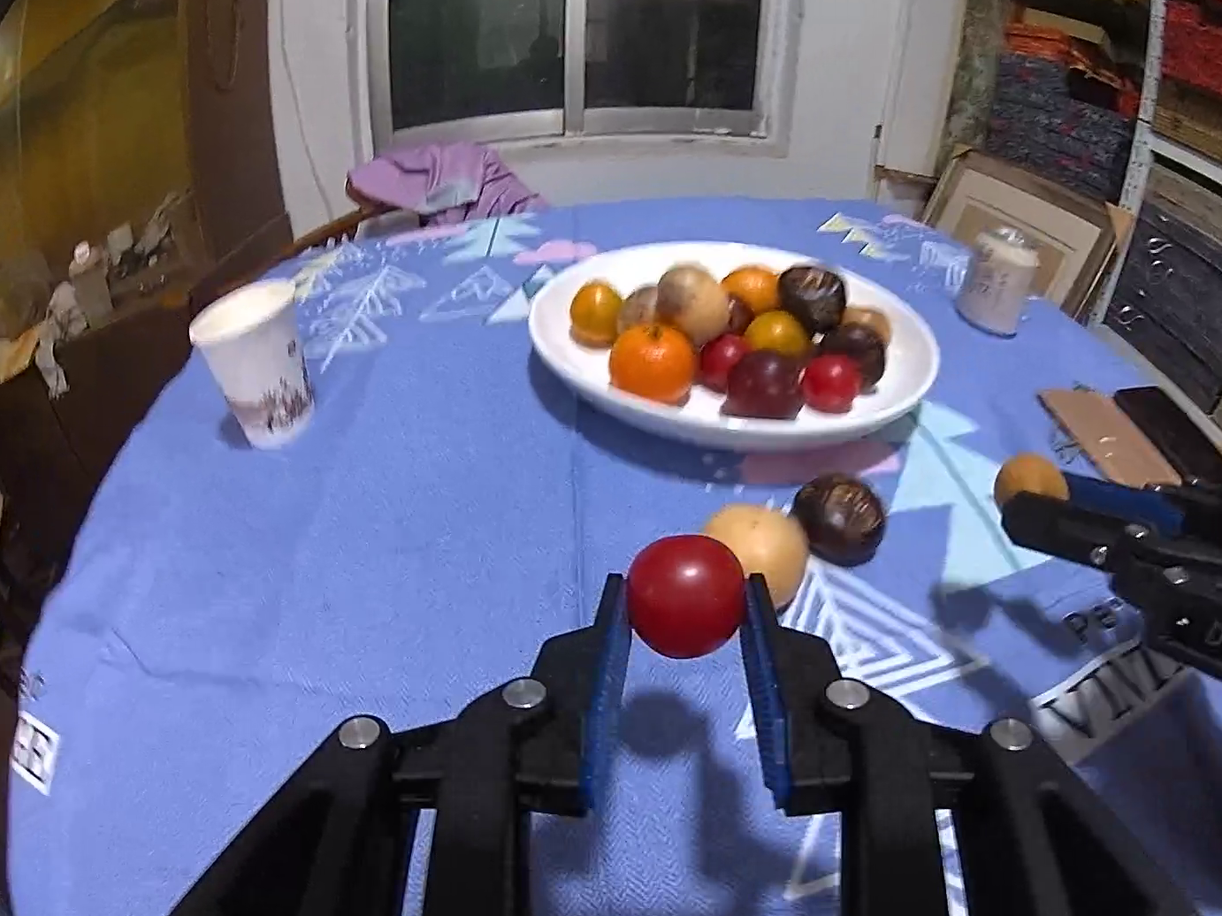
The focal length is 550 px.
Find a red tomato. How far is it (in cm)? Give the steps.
Location: (683, 583)
Edges: (685, 535), (685, 657)
Span in pixels = 657 - 535 = 122 px
Real span ≈ 2.6 cm
Distance from the camera = focal length * real span / span in pixels = 550 * 2.6 / 122 = 11.7 cm
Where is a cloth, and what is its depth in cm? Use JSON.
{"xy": [438, 180], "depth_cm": 93.6}
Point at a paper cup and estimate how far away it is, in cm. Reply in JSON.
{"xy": [247, 332], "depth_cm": 21.5}
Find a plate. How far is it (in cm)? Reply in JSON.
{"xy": [914, 355], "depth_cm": 32.4}
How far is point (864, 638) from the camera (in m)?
0.199
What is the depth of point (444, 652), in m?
0.182
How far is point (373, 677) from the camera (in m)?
0.169
